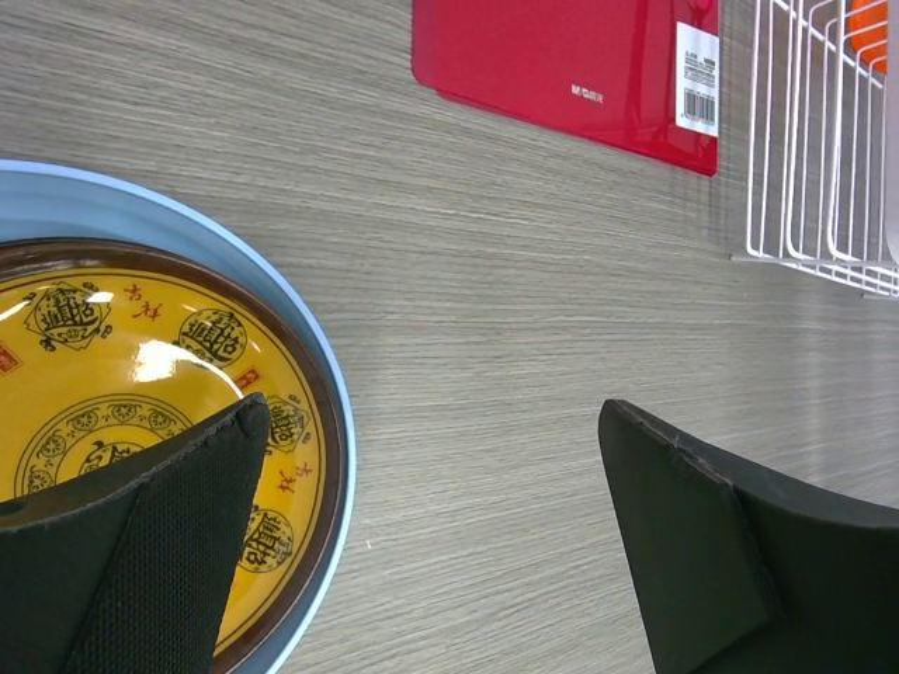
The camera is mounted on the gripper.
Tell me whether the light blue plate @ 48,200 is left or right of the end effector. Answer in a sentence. To line up with the light blue plate @ 48,200, the gripper must shift left.
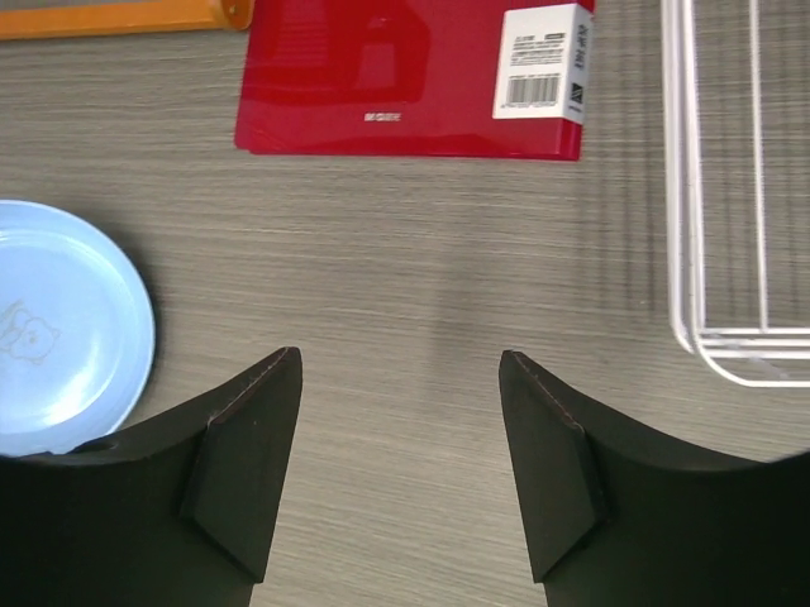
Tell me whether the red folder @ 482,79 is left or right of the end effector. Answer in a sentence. To line up with the red folder @ 482,79, the gripper must shift right.
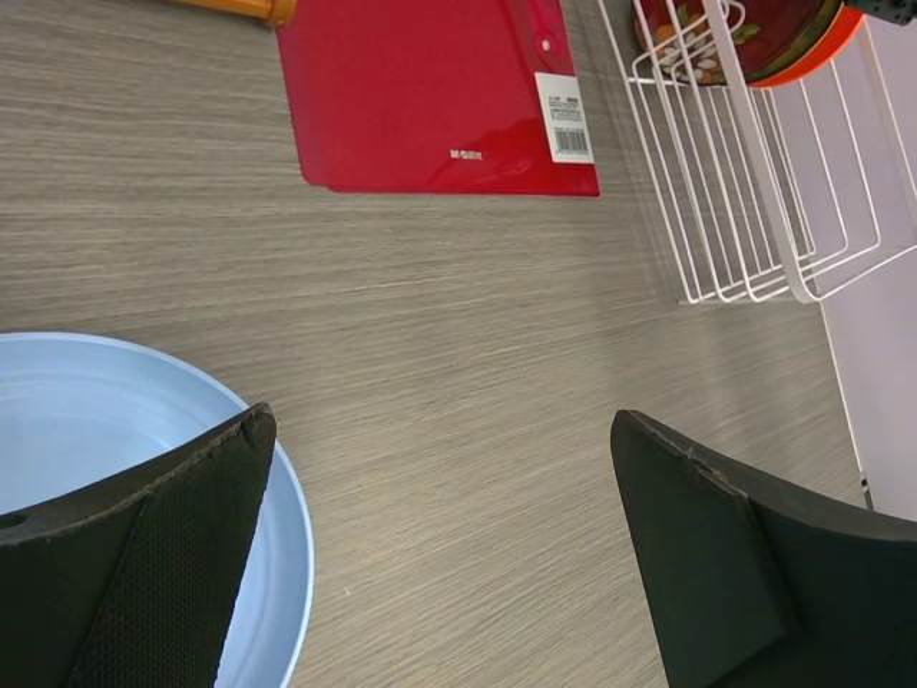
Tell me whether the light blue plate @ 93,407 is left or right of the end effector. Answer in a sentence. To line up with the light blue plate @ 93,407, the gripper must shift left.
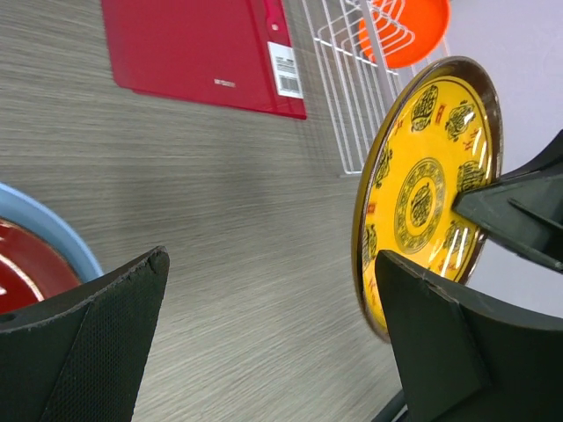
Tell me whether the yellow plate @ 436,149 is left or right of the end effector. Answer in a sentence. To line up with the yellow plate @ 436,149, the gripper must shift right.
